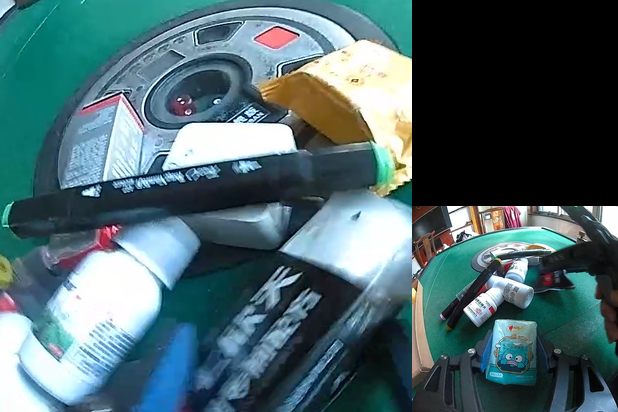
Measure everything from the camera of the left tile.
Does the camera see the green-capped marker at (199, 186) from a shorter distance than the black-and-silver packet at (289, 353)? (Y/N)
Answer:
N
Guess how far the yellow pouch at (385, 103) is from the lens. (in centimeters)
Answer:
13.6 centimetres or so.
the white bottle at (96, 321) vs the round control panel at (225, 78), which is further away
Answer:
It would be the round control panel.
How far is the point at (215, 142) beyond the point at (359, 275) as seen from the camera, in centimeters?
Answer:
I'd say 6.4 centimetres.
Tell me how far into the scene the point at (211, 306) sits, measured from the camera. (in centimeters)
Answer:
Its depth is about 14.9 centimetres.
